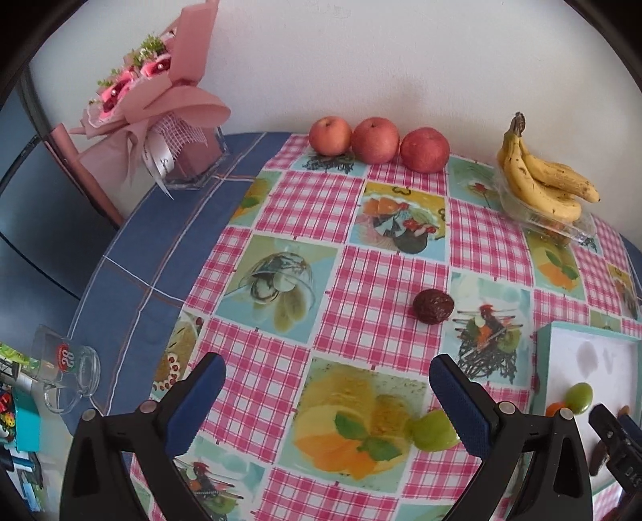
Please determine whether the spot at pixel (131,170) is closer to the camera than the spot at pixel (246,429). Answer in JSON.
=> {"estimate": false}
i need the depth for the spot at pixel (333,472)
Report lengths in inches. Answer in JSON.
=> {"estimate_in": 6.9}
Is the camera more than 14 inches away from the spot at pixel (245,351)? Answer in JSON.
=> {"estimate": false}
